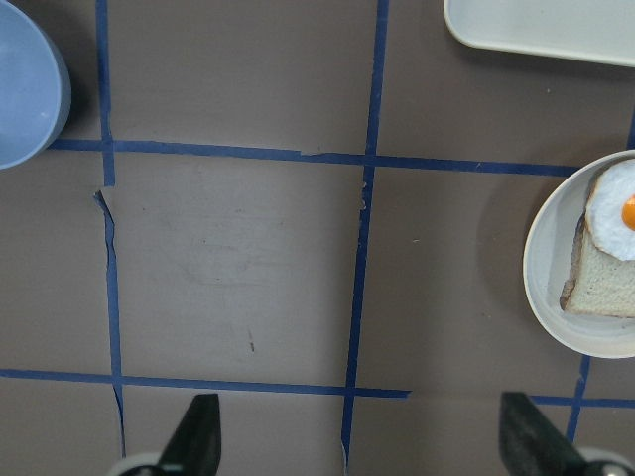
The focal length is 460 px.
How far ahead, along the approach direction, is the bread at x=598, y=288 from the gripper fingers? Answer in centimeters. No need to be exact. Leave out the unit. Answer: 27
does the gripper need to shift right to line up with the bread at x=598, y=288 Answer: Yes.
